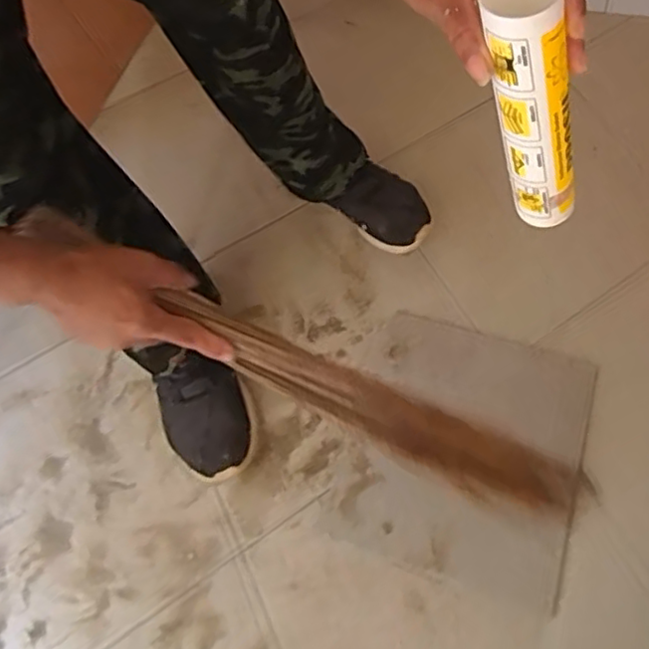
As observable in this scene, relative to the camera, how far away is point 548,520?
782 millimetres

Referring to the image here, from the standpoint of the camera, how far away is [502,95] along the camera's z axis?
0.369 m

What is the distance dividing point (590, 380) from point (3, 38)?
2.733ft

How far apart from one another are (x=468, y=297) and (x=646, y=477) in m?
0.360

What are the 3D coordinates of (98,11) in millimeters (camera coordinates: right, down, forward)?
(-405, -571, 1144)

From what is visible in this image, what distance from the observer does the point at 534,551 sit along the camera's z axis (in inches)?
33.78

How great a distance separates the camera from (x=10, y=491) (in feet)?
3.614

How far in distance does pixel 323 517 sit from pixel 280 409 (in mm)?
165

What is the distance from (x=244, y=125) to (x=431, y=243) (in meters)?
0.366

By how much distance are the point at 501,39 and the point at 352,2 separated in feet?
3.676

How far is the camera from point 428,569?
0.903 m

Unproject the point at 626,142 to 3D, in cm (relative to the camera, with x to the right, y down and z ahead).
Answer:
(55.6, -32.8, 103.7)

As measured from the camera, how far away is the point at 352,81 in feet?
4.211

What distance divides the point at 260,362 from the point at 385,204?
40.6 centimetres

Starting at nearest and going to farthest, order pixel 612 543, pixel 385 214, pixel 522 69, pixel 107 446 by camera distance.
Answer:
pixel 522 69 < pixel 612 543 < pixel 385 214 < pixel 107 446

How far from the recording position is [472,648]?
87.5 centimetres

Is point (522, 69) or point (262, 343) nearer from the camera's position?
point (522, 69)

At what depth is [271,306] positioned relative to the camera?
106.6 cm

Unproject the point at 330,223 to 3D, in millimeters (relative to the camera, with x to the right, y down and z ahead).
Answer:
(16, -182, 1111)

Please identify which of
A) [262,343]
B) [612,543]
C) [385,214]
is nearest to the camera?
[262,343]

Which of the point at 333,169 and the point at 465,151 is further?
the point at 465,151

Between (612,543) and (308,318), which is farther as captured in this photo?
(308,318)

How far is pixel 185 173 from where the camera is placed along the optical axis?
4.040 ft
